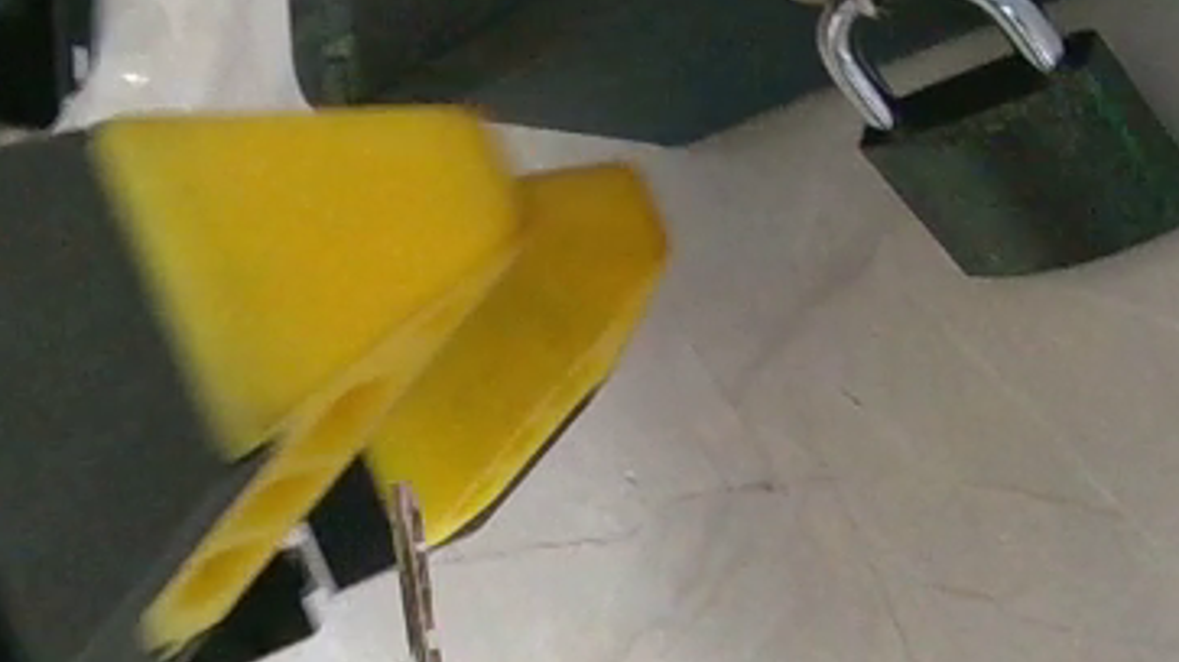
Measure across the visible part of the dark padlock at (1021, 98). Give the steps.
True span ≈ 3.1 cm
Edges: (895, 190), (1101, 42)
Span in pixels = √((1101 − 895)² + (190 − 42)²) = 254 px
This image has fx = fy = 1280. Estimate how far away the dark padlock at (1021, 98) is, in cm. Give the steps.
Distance = focal length × true span / span in pixels = 1280 × 3.1 / 254 = 15.6 cm
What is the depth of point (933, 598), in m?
0.196
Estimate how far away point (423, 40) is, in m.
0.174
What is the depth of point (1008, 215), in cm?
16.4
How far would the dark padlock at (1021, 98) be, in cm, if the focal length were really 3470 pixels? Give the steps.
Distance = focal length × true span / span in pixels = 3470 × 3.1 / 254 = 42.4 cm
